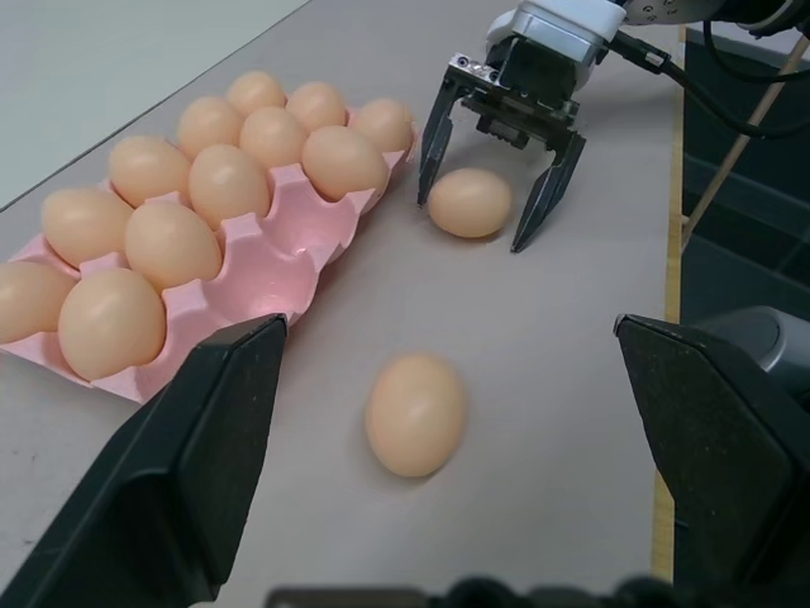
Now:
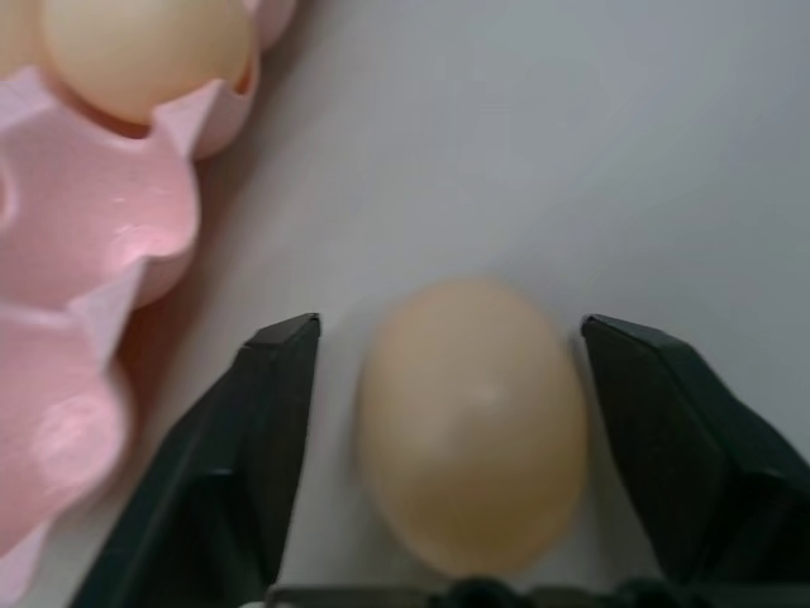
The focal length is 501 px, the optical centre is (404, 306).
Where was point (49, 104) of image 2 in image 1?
[259, 232]
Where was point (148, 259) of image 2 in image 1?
[293, 313]
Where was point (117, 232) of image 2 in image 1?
[265, 296]
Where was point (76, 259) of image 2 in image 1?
[245, 304]
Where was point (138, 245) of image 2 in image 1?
[267, 305]
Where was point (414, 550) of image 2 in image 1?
[378, 462]
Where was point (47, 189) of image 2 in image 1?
[243, 268]
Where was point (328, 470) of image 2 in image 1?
[345, 427]
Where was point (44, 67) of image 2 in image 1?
[256, 212]
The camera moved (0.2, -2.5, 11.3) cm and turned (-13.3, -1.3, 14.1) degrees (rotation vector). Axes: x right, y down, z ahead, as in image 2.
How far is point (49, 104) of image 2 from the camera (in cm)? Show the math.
Same point in image 1: (259, 232)
Lens distortion: small
With the camera's turn undone = (259, 232) rotated by (13.3, 1.3, -14.1) degrees = (235, 148)
Parallax in x = 235 - 49 = 186 px
Pixels from centre = 235 - 404 = -169 px
Depth = (focal length * move right - pixels from centre * move ahead) / parallax = (501 * 0.2 - (-169) * 11.3) / 186 = (100.2 - (-1909.7)) / 186 = 2009.9 / 186 = 10.8 cm
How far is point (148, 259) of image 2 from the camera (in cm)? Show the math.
Same point in image 1: (293, 313)
Lens distortion: small
With the camera's turn undone = (293, 313) rotated by (13.3, 1.3, -14.1) degrees = (294, 223)
Parallax in x = 294 - 148 = 146 px
Pixels from centre = 294 - 404 = -110 px
Depth = (focal length * move right - pixels from centre * move ahead) / parallax = (501 * 0.2 - (-110) * 11.3) / 146 = (100.2 - (-1243)) / 146 = 1343.2 / 146 = 9.2 cm
